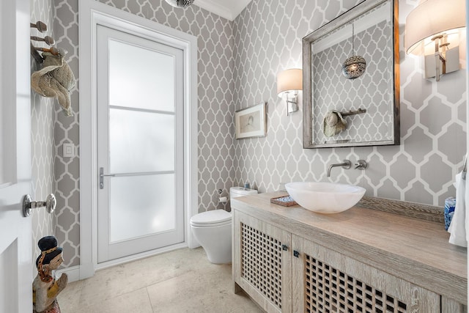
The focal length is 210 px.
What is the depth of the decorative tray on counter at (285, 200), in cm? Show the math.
Opposite edges: (270, 199), (297, 204)
Physical span ~ 18.4 cm
Apparent span = sqrt((297 - 270)**2 + (204 - 199)**2) = 27 px
Distance = focal length * physical span / apparent span = 210 * 18.4 / 27 = 143.1 cm
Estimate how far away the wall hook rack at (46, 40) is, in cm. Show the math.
Opposite edges: (32, 22), (41, 63)
Physical span ~ 24.6 cm
Apparent span = sqrt((41 - 32)**2 + (63 - 22)**2) = 42 px
Distance = focal length * physical span / apparent span = 210 * 24.6 / 42 = 123.0 cm
